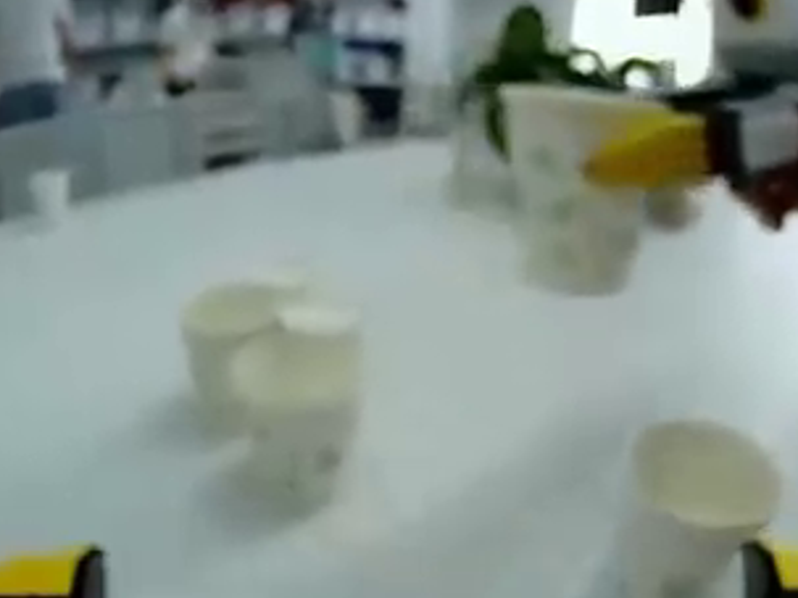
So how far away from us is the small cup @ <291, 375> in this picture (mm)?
Looking through the camera, the small cup @ <291, 375> is about 300 millimetres away.

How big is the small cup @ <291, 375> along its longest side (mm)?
The estimate for the length of the small cup @ <291, 375> is 122 millimetres.

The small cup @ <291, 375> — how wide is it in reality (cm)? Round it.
The span of the small cup @ <291, 375> from edge to edge is 6 centimetres.

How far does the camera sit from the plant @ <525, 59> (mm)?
Seen from the camera, the plant @ <525, 59> lies at a depth of 780 millimetres.

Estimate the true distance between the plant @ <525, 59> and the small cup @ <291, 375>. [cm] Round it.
A straight line from the plant @ <525, 59> to the small cup @ <291, 375> would be 68 centimetres long.

